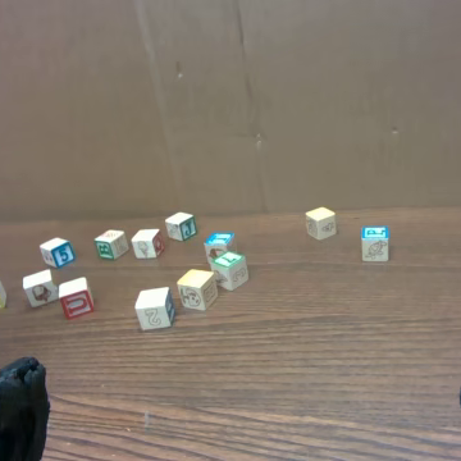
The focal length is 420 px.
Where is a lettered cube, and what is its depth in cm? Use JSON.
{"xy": [374, 234], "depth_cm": 47.6}
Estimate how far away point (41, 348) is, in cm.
41.8
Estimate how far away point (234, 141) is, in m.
0.623
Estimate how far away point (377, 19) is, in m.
0.513
